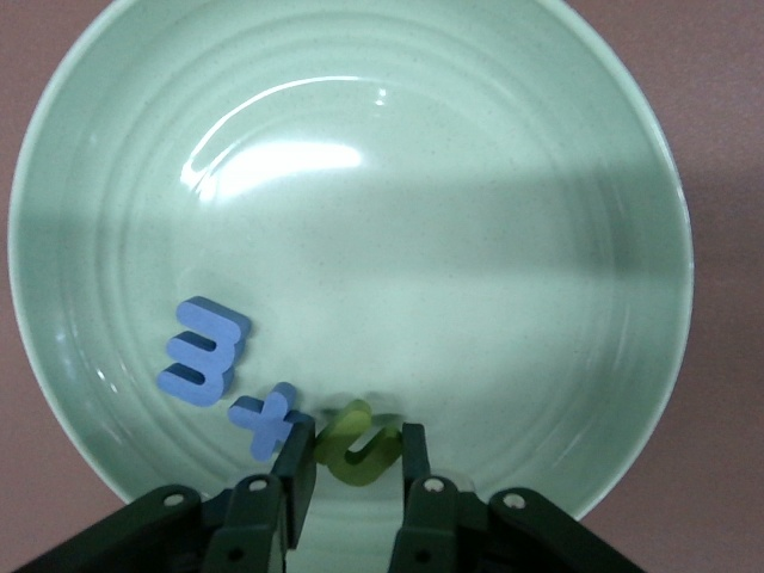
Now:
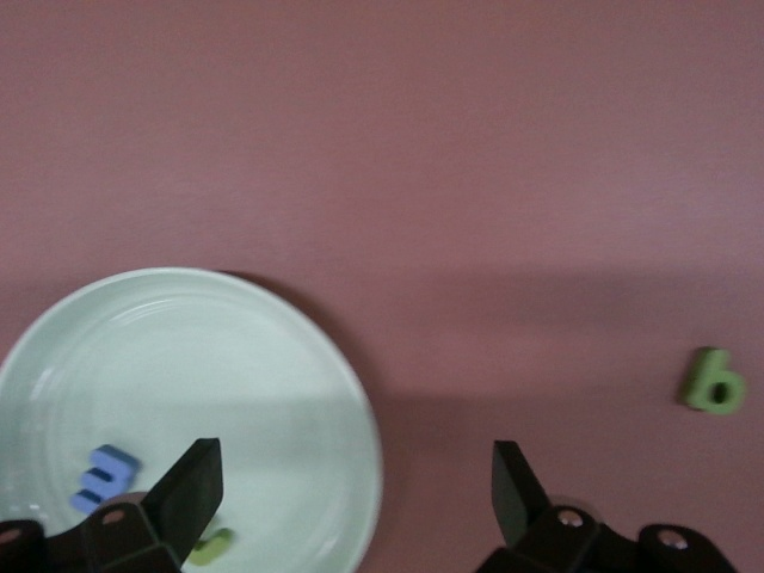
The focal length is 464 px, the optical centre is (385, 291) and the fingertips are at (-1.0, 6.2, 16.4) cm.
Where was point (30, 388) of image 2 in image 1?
[72, 199]
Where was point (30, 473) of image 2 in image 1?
[90, 323]
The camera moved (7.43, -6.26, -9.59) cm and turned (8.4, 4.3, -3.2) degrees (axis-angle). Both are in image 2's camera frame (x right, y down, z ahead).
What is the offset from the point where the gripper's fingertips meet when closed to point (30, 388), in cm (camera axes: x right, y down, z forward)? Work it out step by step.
Match in image 1: (72, 199)
Lens distortion: small
Without the rotation = (72, 199) rotated by (-8.4, -4.3, 3.2) degrees = (30, 246)
Parallax in y = 246 − 388 = -142 px
Pixels from centre = 246 − 291 = -45 px
Depth = (focal length × move down − pixels from centre × move ahead) ÷ parallax = (464 × (-6.26) − (-45) × (-9.59)) ÷ (-142) = (-2904.64 − 431.55) ÷ (-142) = -3336.19 ÷ (-142) = 23.5 cm
Right of the camera ≈ -18.2 cm
Down from the camera ≈ 5.0 cm
From the fingertips = (right, down, depth) − fingertips = (-18.2, 5.0, 23.5) − (-1.0, 6.2, 16.4) = (-17.2, -1.2, 7.1) cm
If I closed now, would that point be between the fingertips? no
